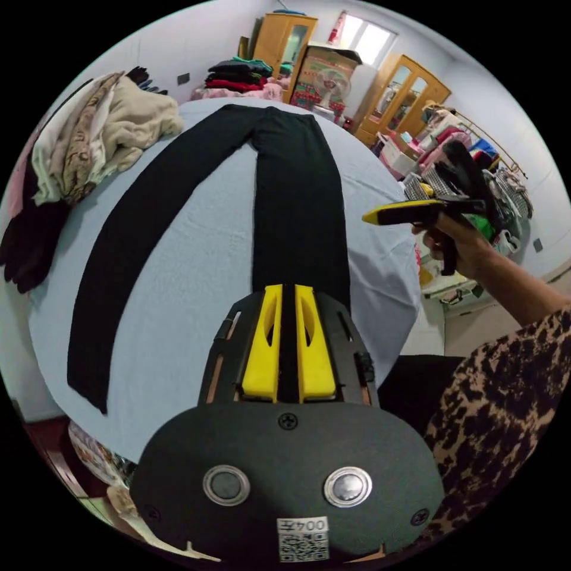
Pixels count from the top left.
how far away is the point at <285, 225> from the camera in this shot
Measure in millimetres.
=> I'd say 346 mm.
Which lies at a shorter distance from the camera: the point at <199, 303> or the point at <336, 238>?
=> It looks like the point at <199, 303> is nearer.
Which one is deeper in the image, the point at <256, 235> or the point at <178, 330>?
=> Looks like the point at <256, 235>.
How far off is the point at <149, 308> from whoever took this picture, in millimetres?
=> Roughly 249 mm.
